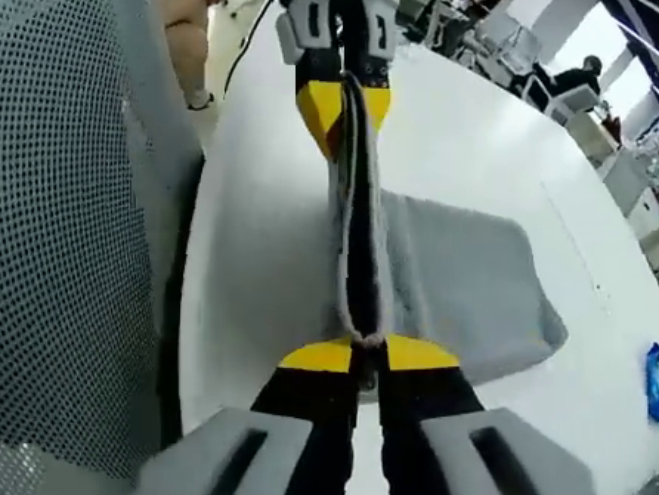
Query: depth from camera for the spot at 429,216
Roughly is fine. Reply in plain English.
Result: 296mm, roughly.
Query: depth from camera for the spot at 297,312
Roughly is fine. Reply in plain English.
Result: 215mm, roughly.
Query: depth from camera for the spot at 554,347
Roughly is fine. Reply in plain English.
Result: 254mm, roughly.
